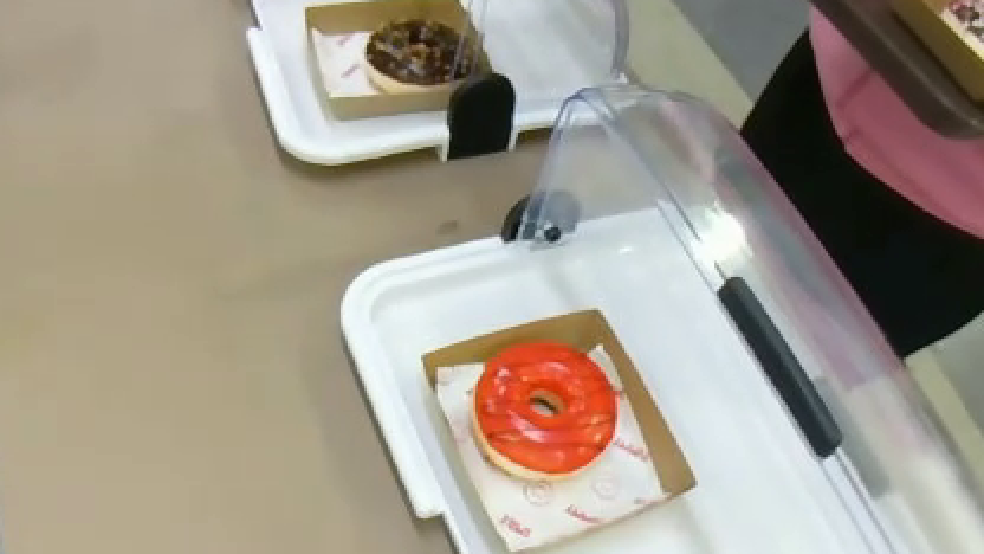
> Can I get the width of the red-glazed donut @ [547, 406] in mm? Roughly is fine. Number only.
88
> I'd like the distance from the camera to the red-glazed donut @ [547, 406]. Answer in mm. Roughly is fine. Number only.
530
